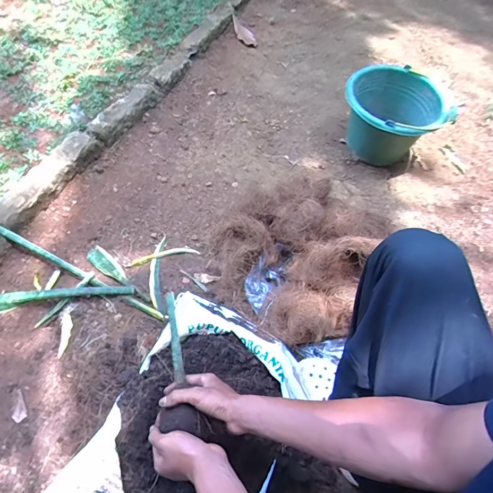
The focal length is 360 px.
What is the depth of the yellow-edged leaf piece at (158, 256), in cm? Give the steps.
Opposite edges: (125, 266), (200, 252)
Physical size ≈ 19.0 cm
Size in pixels = √((200 - 125)² + (266 - 252)²) = 76 px
Depth = focal length × physical size / size in pixels = 360 × 19.0 / 76 = 90.0 cm
